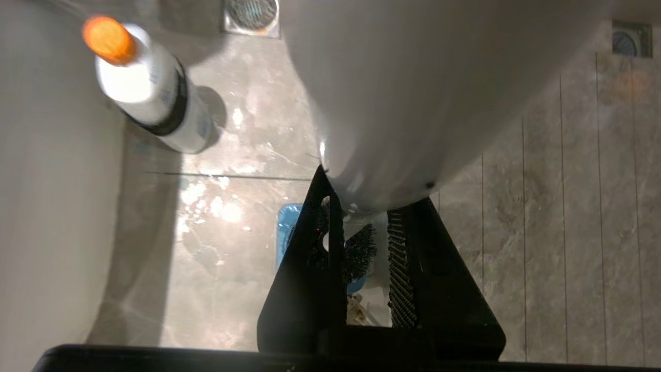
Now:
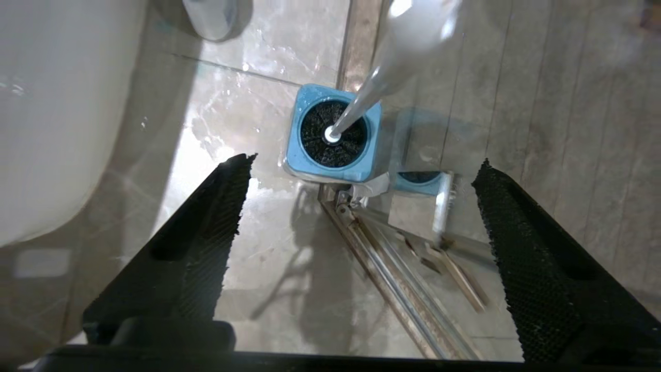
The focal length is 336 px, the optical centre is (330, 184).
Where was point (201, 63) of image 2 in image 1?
[183, 176]
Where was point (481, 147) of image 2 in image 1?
[476, 204]
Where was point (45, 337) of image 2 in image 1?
out of view
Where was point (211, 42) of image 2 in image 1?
[190, 154]
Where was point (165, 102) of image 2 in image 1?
[153, 221]
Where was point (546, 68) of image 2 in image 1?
[527, 113]
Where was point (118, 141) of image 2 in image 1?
[112, 269]
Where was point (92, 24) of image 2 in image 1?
[69, 178]
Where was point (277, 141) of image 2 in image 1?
[270, 236]
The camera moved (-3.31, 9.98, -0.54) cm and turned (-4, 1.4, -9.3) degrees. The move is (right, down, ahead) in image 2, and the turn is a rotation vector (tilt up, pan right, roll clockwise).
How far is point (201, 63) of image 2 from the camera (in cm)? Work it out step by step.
In image 1: (183, 176)
Lens distortion: small
With the camera's turn undone = (183, 176) rotated by (4, -1.4, 9.3) degrees = (177, 128)
Parallax in y = 128 - 63 = 65 px
Pixels from centre = 128 - 184 = -56 px
Depth = (focal length * move down - pixels from centre * move ahead) / parallax = (336 * 9.98 - (-56) * (-0.54)) / 65 = (3353.28 - 30.24) / 65 = 3323.04 / 65 = 51.1 cm
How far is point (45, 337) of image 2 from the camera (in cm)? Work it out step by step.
In image 1: out of view, so can't triangulate
Depth ≈ 48.0 cm
